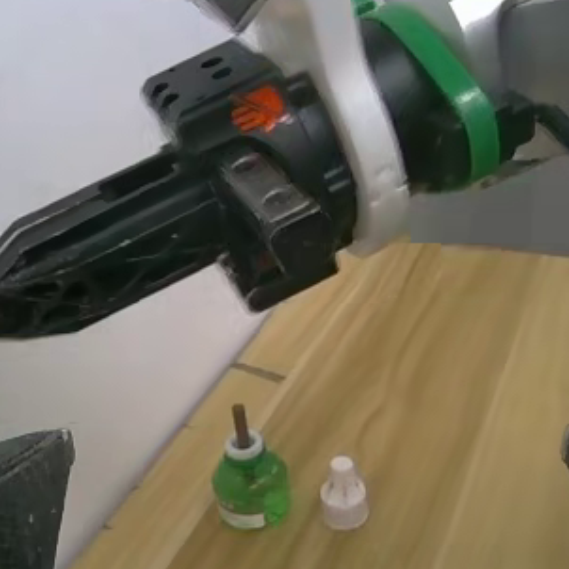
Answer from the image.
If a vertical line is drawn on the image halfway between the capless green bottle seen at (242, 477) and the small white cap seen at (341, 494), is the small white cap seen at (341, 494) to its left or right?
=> right
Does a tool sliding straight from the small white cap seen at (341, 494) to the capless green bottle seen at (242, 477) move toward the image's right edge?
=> no
